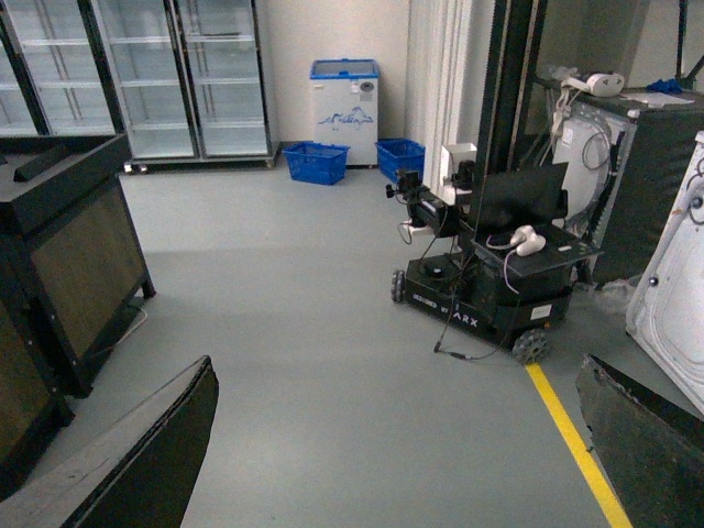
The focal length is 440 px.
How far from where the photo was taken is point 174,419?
82mm

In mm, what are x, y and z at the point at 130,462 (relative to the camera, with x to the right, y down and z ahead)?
(-36, 32, 71)

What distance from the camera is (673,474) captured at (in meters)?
0.072

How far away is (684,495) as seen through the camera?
0.231ft

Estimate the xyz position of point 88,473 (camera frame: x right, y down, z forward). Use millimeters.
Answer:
(-41, 31, 67)

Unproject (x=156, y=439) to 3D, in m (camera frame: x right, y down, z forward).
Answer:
(-0.035, 0.030, 0.077)

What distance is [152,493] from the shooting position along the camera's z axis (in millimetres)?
77

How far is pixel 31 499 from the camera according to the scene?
0.206 feet

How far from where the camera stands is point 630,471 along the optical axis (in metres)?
0.083

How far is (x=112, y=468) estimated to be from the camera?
6.8cm

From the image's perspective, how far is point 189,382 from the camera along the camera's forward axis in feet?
0.290

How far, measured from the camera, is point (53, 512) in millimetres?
61
